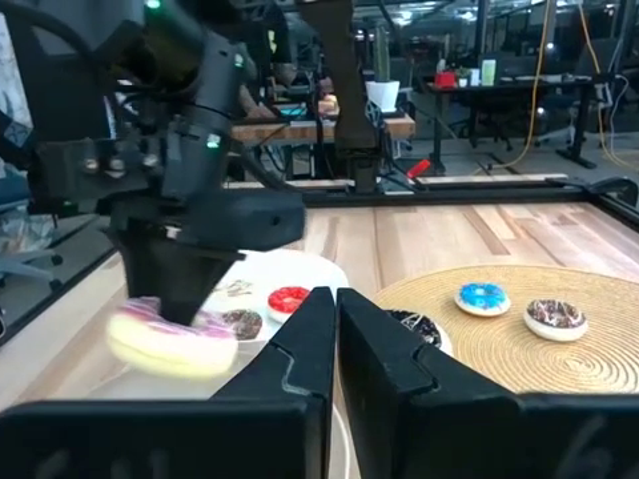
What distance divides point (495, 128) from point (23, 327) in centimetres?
437.3

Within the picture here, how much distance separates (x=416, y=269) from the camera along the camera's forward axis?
1.723 feet

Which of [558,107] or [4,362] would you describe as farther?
[558,107]

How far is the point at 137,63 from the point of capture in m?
0.231

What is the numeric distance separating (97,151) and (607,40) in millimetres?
4864

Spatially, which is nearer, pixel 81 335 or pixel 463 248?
pixel 81 335

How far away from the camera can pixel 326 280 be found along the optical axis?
47.1cm

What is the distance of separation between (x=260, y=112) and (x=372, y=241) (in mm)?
1446

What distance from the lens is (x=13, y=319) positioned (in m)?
0.442

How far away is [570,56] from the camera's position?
3.955 meters

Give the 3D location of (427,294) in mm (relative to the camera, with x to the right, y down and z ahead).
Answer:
(115, 59, 468)

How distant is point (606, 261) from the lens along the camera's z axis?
0.523m

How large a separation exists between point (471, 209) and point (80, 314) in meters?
0.593

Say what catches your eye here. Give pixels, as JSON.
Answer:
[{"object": "small chocolate-topped sprinkled donut", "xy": [232, 323]}, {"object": "tiny red donut", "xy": [290, 300]}]

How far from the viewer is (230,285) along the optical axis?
0.465m

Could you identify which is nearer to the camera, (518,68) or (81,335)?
(81,335)

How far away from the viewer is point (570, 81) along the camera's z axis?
3.930 metres

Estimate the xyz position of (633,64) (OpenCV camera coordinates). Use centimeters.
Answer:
(288.9, -161.4, 407.3)
